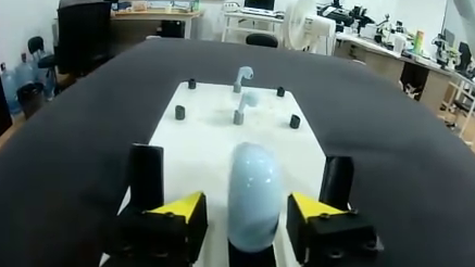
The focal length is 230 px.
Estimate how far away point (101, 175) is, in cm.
14.5
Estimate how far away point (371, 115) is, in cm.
30.8
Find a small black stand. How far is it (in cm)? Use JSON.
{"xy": [252, 259], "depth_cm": 8.2}
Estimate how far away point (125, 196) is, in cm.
13.0
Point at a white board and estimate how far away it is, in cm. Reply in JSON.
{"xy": [215, 141], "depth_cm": 20.0}
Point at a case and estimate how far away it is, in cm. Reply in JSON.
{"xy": [254, 194], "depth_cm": 8.6}
